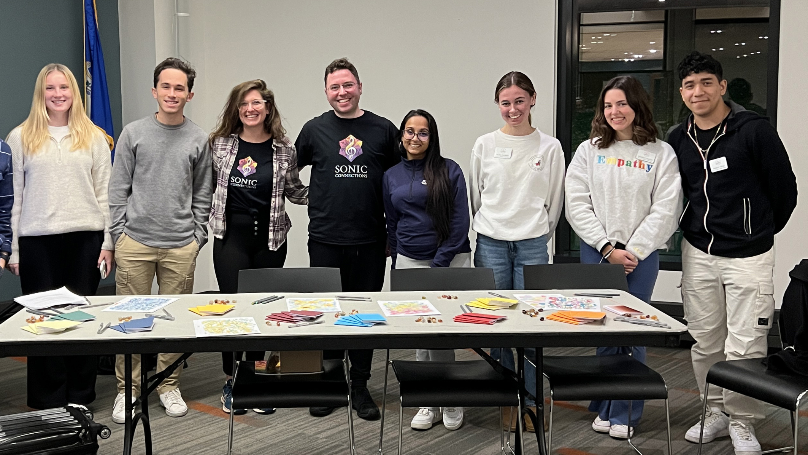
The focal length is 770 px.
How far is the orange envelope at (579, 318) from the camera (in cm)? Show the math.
Opposite edges: (546, 316), (605, 318)
Physical span ≈ 20.6 cm
Apparent span = √((605 − 546)² + (318 − 316)²) = 59 px
Distance = focal length × physical span / apparent span = 770 × 20.6 / 59 = 268.8 cm
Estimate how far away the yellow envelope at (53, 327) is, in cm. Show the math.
Opposite edges: (20, 328), (80, 323)
Physical span ≈ 20.0 cm
Apparent span = √((80 − 20)² + (328 − 323)²) = 60 px
Distance = focal length × physical span / apparent span = 770 × 20.0 / 60 = 256.7 cm
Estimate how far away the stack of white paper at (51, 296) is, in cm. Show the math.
Opposite edges: (17, 302), (83, 296)
Physical span ≈ 25.4 cm
Apparent span = √((83 − 17)² + (302 − 296)²) = 66 px
Distance = focal length × physical span / apparent span = 770 × 25.4 / 66 = 296.3 cm
